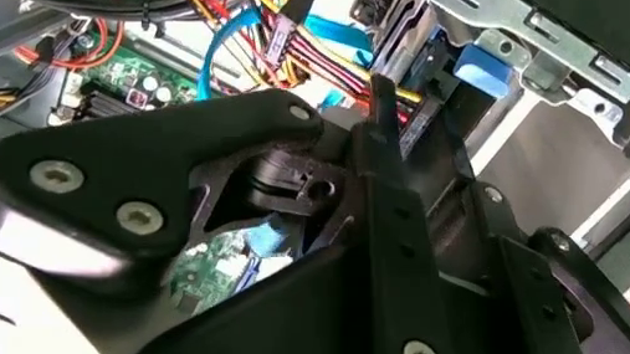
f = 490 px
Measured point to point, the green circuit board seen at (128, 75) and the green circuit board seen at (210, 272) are 0.166 meters apart.
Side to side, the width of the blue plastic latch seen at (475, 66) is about 0.011 meters.
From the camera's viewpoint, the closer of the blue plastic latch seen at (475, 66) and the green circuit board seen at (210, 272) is the blue plastic latch.
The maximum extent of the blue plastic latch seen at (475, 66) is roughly 0.016 meters.
